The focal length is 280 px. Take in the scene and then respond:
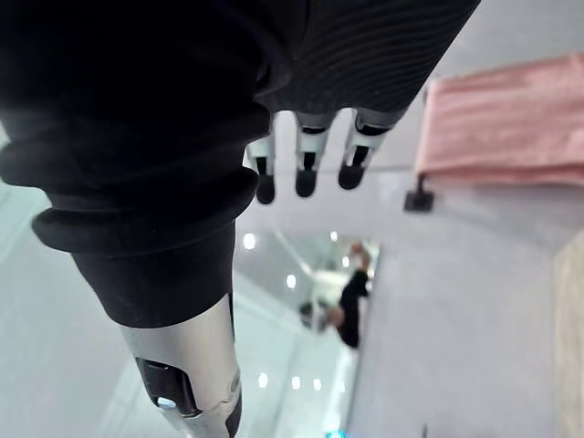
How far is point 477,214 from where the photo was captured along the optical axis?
21.55 inches

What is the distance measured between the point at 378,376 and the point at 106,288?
1.705ft

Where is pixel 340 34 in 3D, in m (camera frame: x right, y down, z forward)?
(0.015, -0.053, 0.074)

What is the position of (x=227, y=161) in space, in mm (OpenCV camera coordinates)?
(-14, -17, 68)

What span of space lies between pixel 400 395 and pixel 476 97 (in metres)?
0.615

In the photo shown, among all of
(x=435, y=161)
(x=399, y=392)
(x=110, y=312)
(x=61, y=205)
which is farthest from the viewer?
(x=435, y=161)

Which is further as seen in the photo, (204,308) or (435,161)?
(435,161)

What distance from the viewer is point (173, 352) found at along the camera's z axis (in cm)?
13.3

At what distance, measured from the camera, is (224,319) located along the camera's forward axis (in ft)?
0.525

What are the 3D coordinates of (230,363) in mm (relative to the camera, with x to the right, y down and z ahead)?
(-36, 87, 180)

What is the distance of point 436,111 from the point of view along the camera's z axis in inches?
24.05

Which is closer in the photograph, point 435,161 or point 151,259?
point 151,259

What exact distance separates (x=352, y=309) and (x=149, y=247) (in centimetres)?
54.9

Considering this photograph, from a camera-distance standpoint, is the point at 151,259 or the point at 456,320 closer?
the point at 151,259

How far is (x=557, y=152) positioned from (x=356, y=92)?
0.601 metres

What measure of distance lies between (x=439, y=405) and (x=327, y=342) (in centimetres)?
20.8

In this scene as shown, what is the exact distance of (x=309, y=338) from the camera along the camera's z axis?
0.582 meters

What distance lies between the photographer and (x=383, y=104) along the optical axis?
116 millimetres

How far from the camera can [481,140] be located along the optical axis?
0.541 metres

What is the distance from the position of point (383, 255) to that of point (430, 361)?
8.31 inches

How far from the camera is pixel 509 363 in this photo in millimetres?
435

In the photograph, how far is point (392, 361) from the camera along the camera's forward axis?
49.5cm

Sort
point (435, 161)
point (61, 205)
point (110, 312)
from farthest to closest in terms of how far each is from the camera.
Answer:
1. point (435, 161)
2. point (110, 312)
3. point (61, 205)
